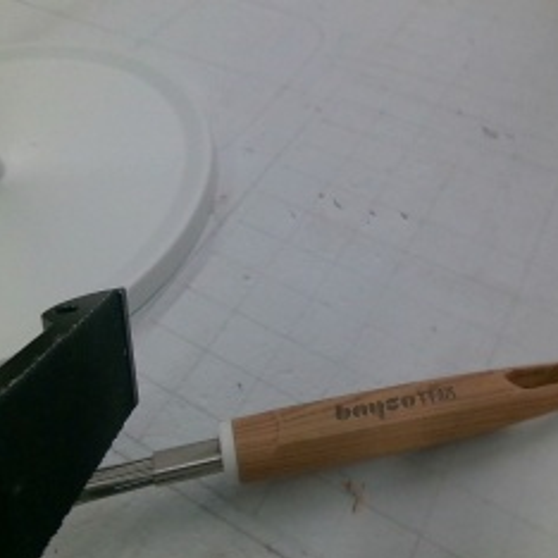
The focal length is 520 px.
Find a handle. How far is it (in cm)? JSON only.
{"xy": [342, 430], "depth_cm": 15.4}
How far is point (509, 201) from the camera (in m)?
0.237
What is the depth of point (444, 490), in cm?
16.6
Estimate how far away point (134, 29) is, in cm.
32.3
